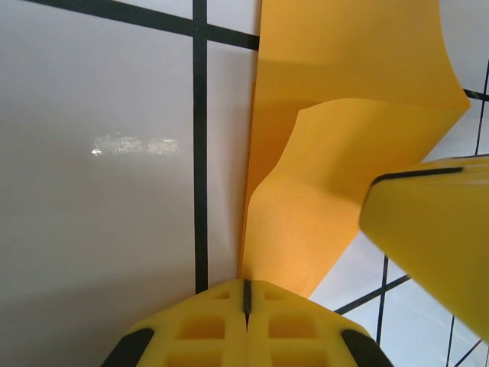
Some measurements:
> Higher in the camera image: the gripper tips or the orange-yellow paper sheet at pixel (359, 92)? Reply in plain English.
In the camera image, the orange-yellow paper sheet at pixel (359, 92) appears higher than the gripper tips.
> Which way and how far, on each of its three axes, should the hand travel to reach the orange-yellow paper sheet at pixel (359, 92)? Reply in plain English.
About 0.042 m to the right, 0.054 m up and 0.047 m forward.
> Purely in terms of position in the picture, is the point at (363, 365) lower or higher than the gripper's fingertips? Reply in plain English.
The point at (363, 365) is lower in the picture.
